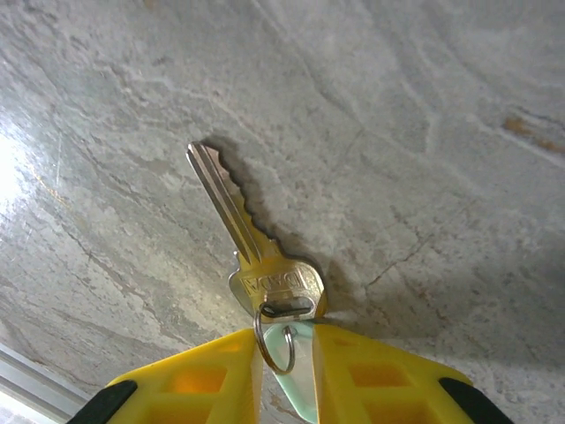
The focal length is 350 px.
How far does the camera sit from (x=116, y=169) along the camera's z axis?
3.27 inches

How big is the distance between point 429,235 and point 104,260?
0.296 feet

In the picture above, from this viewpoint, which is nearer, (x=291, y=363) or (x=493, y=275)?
(x=493, y=275)

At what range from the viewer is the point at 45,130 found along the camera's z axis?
3.23 inches

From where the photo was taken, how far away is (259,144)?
0.231ft

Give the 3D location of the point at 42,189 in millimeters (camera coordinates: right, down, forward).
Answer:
(-66, -6, 93)

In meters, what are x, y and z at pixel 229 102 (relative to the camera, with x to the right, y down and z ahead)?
(-0.010, -0.022, 0.067)

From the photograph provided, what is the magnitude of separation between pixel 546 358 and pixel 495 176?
2.04 inches

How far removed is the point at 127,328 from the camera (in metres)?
0.120

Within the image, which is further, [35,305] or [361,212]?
[35,305]

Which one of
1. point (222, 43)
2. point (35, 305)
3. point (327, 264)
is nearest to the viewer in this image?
point (222, 43)

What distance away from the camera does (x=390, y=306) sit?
85mm

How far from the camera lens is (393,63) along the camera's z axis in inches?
2.23

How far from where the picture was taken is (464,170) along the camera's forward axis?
0.063 metres

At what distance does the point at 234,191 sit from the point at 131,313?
2.63 inches

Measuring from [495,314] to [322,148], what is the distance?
0.056 metres

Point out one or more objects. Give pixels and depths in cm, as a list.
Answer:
- counter (424, 132): 6.1 cm

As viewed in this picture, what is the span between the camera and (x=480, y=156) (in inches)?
2.41
